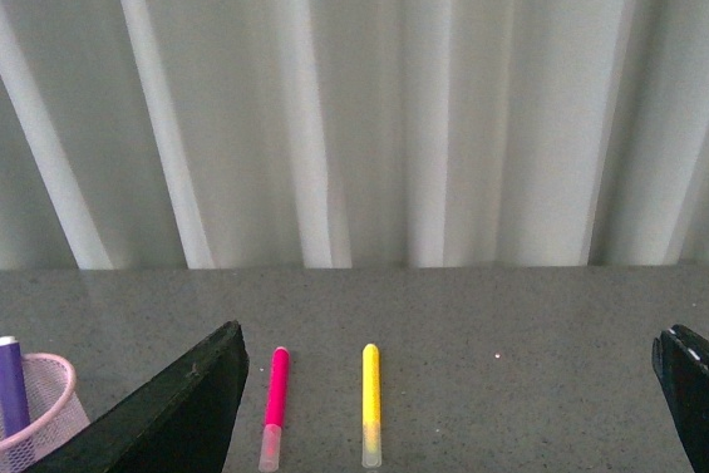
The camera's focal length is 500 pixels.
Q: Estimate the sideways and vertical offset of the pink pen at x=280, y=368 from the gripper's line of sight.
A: 125 millimetres left, 286 millimetres down
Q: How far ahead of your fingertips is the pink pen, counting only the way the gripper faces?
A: 269 millimetres
